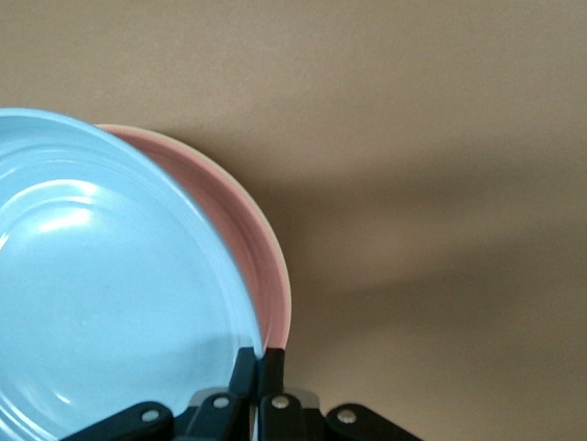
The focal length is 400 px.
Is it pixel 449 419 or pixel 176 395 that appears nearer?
pixel 176 395

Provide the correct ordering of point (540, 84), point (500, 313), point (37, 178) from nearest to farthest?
point (37, 178)
point (540, 84)
point (500, 313)

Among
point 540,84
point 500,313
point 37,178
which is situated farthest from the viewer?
point 500,313

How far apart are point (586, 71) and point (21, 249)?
0.943 ft

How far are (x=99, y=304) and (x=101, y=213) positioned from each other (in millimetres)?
39

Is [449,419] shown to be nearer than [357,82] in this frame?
No

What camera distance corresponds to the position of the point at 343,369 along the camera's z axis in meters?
0.259

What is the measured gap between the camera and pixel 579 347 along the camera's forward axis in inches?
9.68

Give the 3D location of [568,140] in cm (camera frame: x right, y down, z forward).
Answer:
(15.2, -4.4, 22.3)

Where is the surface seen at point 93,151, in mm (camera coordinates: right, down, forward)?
(-74, -25, 147)

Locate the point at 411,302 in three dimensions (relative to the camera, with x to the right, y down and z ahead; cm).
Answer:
(7.3, 5.1, 24.7)

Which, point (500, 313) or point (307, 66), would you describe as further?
point (500, 313)

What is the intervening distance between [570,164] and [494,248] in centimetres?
6.1

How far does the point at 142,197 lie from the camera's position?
0.152m

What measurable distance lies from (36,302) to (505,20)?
10.41 inches

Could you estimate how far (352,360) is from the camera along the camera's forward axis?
257 millimetres

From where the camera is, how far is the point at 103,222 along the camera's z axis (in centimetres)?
15.7

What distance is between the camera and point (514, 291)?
0.792 feet

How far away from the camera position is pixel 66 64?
0.231 metres

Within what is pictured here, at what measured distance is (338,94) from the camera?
0.226 meters

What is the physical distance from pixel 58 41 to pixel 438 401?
1.048 feet

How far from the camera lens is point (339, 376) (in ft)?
0.853

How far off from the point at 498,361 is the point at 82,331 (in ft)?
0.777
